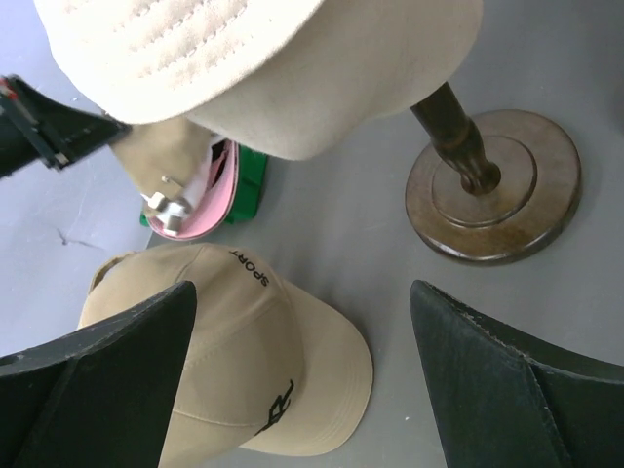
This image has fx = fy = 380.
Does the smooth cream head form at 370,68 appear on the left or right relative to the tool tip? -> right
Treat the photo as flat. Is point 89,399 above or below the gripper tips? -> below
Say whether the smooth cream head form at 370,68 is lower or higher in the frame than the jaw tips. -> higher
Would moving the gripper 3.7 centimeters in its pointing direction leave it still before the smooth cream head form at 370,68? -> yes
